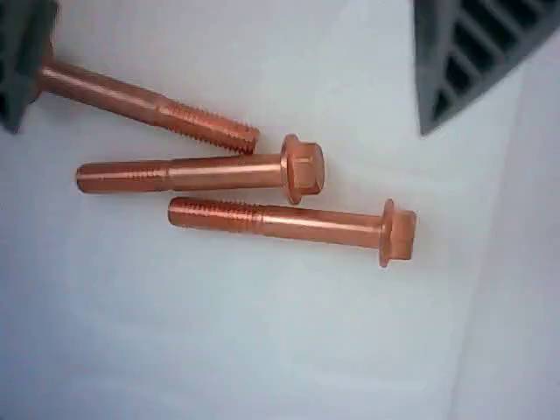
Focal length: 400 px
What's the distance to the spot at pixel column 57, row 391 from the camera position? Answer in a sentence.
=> The depth is 21.5 centimeters.
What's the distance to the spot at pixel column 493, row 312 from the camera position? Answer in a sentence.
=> The depth is 23.4 centimeters.
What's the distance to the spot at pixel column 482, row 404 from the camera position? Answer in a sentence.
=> The depth is 23.3 centimeters.
